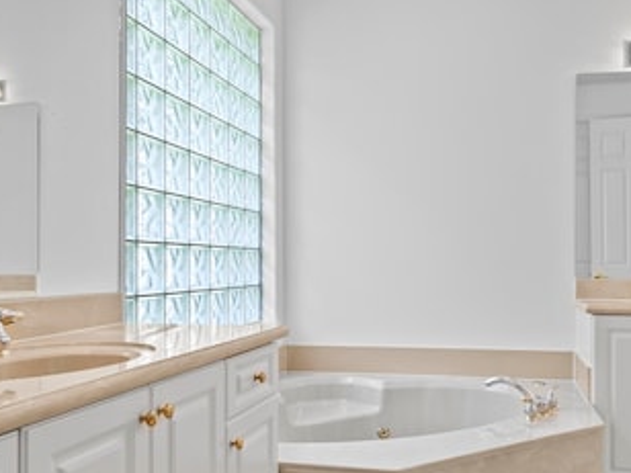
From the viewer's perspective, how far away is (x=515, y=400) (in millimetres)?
2965

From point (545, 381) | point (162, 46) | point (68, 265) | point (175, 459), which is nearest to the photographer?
point (175, 459)

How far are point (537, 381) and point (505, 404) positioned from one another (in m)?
0.32

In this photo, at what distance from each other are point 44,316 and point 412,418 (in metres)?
1.89

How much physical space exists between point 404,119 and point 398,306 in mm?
954

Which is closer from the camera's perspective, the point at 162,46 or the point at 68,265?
the point at 68,265

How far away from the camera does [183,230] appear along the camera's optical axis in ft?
9.48

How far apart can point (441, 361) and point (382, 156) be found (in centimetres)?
109

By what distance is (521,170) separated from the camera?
3437 millimetres

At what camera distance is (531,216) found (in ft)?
11.2

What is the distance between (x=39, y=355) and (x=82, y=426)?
1.53 feet

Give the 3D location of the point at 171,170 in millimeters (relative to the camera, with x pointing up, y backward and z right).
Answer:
(248, -2799, -548)

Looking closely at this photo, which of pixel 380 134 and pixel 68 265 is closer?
pixel 68 265

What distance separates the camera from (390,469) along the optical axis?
1942 millimetres

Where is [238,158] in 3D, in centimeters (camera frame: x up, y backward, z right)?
(36, -341, -35)

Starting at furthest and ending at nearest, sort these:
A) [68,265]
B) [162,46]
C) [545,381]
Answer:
[545,381], [162,46], [68,265]

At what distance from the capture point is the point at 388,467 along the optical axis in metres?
1.95

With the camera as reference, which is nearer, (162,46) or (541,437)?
(541,437)

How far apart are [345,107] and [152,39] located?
50.0 inches

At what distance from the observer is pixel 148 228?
2.64 meters

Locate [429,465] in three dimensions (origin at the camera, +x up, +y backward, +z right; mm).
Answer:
(-664, -1986, 331)

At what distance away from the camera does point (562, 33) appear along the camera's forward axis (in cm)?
341

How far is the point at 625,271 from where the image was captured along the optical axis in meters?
3.24
